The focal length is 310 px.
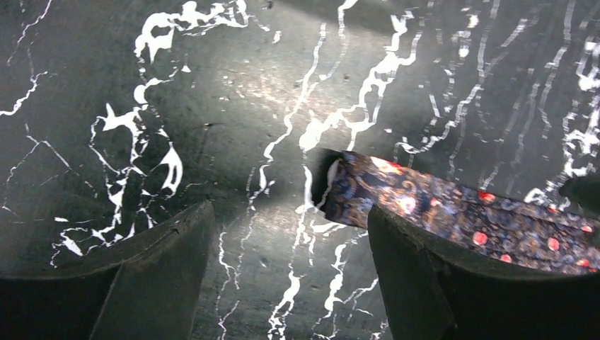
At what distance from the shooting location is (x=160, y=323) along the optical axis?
0.091 metres

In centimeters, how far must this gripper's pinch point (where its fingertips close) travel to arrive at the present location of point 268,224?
5.8

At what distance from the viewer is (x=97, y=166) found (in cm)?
16.8

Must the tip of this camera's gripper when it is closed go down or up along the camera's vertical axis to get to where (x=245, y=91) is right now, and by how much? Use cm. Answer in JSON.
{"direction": "up", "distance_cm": 6.7}

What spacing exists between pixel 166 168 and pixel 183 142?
0.73 inches

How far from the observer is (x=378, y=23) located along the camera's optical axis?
0.653 feet

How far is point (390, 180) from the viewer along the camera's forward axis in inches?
6.89

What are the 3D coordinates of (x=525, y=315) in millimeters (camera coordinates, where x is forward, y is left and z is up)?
(52, -39, -24)

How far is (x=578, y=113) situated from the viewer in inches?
10.41

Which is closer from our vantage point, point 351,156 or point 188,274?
point 188,274

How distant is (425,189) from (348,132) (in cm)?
6.1

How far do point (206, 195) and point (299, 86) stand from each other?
89 mm

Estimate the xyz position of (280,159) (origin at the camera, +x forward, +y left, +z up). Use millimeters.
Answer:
(197, 9, 9)

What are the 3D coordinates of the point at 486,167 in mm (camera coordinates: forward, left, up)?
(246, -156, 4)

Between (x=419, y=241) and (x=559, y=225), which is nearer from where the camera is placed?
(x=419, y=241)

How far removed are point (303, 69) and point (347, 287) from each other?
15.9cm

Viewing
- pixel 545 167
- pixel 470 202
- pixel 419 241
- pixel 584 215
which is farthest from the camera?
pixel 584 215

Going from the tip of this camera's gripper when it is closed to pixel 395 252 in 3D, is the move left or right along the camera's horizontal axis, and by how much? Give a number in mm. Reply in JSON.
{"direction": "right", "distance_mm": 39}

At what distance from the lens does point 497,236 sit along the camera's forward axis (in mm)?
246

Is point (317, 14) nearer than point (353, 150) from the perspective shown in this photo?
Yes

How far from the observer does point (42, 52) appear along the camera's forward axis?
0.152 m

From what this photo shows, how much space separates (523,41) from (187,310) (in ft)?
0.961

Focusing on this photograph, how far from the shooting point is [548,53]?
243 millimetres

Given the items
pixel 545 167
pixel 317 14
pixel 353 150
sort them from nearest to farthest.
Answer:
pixel 317 14
pixel 353 150
pixel 545 167

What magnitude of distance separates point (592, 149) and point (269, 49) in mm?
309

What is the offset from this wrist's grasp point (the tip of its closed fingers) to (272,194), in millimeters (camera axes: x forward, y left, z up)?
(50, 12, 4)

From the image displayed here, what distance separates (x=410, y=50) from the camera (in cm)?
20.9
